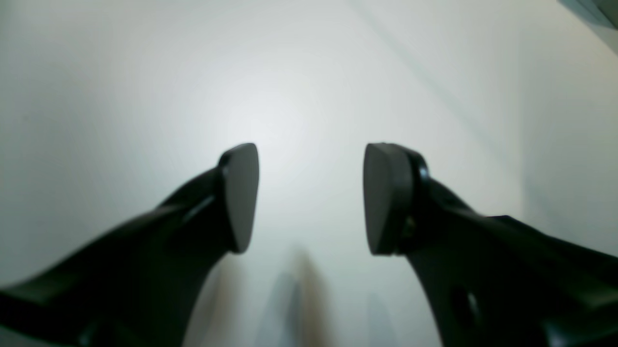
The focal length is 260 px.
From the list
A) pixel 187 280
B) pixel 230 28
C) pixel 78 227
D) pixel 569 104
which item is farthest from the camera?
pixel 569 104

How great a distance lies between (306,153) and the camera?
0.213 meters

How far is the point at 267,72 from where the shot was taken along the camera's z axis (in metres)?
0.224

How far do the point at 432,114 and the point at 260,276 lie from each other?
8.46 inches

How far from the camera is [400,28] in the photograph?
278 millimetres

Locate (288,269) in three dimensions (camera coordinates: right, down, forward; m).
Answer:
(-0.018, 0.066, 0.185)

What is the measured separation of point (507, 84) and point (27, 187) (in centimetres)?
43.8

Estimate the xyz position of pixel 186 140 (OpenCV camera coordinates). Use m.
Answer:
(-0.094, -0.027, 0.192)

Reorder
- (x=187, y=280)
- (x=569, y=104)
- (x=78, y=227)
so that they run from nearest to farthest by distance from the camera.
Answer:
(x=187, y=280), (x=78, y=227), (x=569, y=104)

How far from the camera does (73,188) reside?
0.545ft

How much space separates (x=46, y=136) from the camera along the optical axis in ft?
0.557

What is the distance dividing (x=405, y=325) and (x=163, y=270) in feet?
0.626

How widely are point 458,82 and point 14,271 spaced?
0.385 metres

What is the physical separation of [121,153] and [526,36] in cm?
46.3

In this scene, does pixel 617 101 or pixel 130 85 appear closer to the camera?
pixel 130 85

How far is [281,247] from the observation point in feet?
0.617

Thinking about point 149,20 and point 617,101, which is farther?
point 617,101

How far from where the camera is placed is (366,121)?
0.772 feet

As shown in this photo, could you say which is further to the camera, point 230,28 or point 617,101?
point 617,101

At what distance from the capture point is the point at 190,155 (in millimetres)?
190

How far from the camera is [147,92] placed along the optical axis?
0.194 metres

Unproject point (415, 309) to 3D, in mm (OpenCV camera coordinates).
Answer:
(78, 102, 200)

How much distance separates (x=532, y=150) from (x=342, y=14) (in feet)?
0.808
